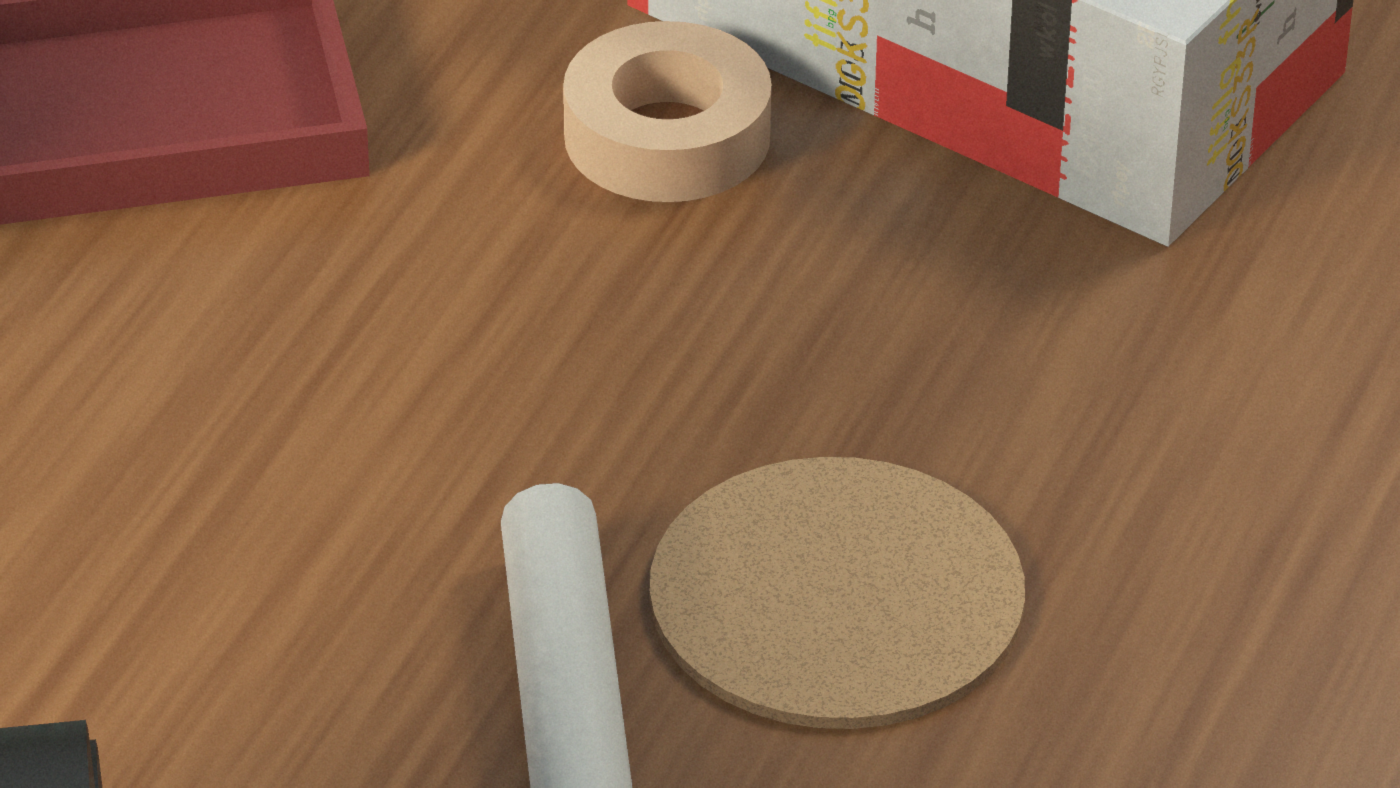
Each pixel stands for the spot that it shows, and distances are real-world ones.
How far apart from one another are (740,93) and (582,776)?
0.917ft

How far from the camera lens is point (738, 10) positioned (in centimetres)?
146.8

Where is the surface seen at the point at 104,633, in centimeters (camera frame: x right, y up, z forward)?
(-15.4, -6.2, 129.8)

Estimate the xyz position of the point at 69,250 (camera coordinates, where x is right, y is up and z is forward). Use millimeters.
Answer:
(-177, 40, 1412)

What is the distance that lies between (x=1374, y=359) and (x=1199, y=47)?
0.323 ft

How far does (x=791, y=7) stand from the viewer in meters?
1.454

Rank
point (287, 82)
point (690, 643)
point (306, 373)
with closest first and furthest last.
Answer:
point (690, 643)
point (306, 373)
point (287, 82)

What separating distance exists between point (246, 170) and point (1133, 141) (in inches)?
9.89

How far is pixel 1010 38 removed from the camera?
1.406m

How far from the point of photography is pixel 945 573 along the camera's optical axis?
1.310 metres

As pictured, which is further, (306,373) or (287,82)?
(287,82)

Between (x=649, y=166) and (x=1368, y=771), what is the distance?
289 millimetres

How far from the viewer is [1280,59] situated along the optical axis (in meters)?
1.428

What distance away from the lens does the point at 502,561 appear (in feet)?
4.326

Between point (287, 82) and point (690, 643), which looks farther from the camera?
point (287, 82)

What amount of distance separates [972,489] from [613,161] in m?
0.158

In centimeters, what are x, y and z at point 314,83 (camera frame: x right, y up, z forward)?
(-11.2, 9.1, 146.4)

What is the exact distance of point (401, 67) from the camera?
1.475 m

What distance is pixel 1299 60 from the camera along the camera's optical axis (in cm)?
144.0

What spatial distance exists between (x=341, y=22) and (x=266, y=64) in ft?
0.105

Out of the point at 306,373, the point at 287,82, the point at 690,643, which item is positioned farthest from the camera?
the point at 287,82

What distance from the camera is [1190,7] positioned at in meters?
1.378
